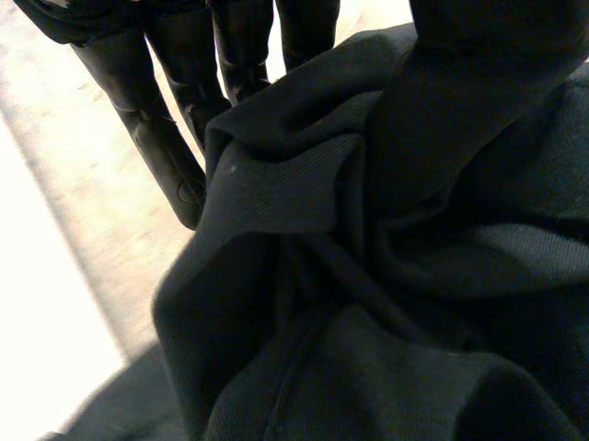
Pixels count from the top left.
**Need depth of the surface at [152, 200] from the camera. No need to be exact.**
23 inches

**Need depth of the surface at [146, 207] from the camera. No need to be exact.**
22 inches

**Need depth of the surface at [101, 243] from the camera. No need to be exact.**
22 inches

**Need depth of the surface at [132, 277] from the camera. No need to be exact.**
22 inches

